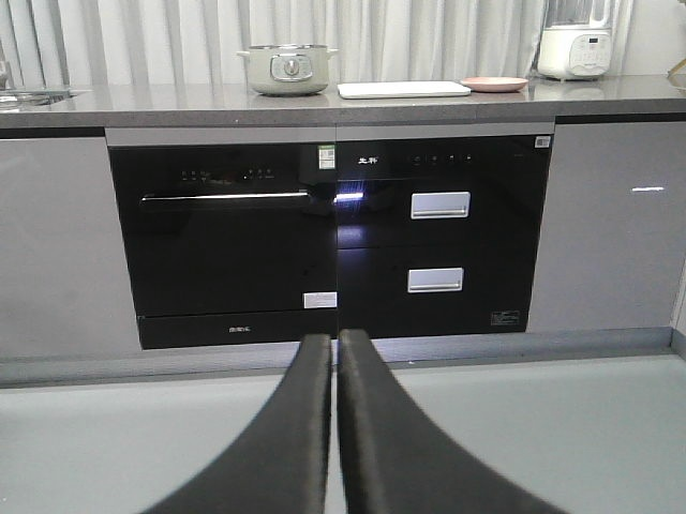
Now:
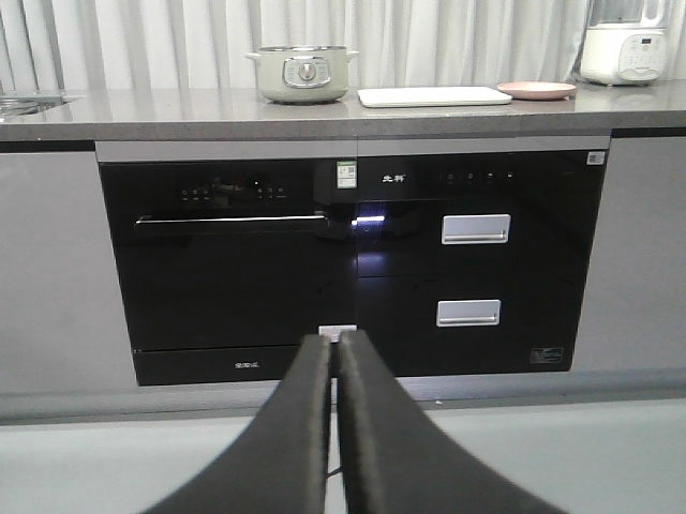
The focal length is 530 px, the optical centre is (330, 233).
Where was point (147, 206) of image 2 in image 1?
[151, 185]
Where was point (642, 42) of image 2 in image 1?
[589, 41]
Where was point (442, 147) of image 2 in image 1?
[409, 132]
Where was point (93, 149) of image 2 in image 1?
[103, 135]
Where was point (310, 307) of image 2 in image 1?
[295, 277]
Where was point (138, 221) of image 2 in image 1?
[144, 198]
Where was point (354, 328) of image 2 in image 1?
[335, 295]
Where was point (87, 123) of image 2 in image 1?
[98, 112]
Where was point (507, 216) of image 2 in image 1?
[467, 194]
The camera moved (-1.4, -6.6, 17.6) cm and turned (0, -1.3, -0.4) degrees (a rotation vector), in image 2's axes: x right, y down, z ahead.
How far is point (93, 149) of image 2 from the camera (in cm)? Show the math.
Same point in image 1: (103, 135)
Lens distortion: small
Without the rotation = (103, 135) rotated by (0, 1.3, 0.4) degrees = (118, 134)
Disparity in x = 118 - 93 = 25 px
Pixels from centre = 118 - 330 = -212 px
Depth = (focal length · move right - pixels from centre · move ahead) / disparity = (530 · (-1.4) - (-212) · 17.6) / 25 = (-742 - (-3731.2)) / 25 = 2989.2 / 25 = 119.6 cm
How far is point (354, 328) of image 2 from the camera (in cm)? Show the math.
Same point in image 1: (335, 295)
Lens distortion: small
Without the rotation = (335, 295) rotated by (0, 1.3, 0.4) degrees = (347, 295)
Disparity in y = 295 - 328 = -33 px
Pixels from centre = 295 - 233 = 62 px
Depth = (focal length · move down - pixels from centre · move ahead) / disparity = (530 · (-6.6) - 62 · 17.6) / (-33) = (-3498 - 1091.2) / (-33) = -4589.2 / (-33) = 139.1 cm
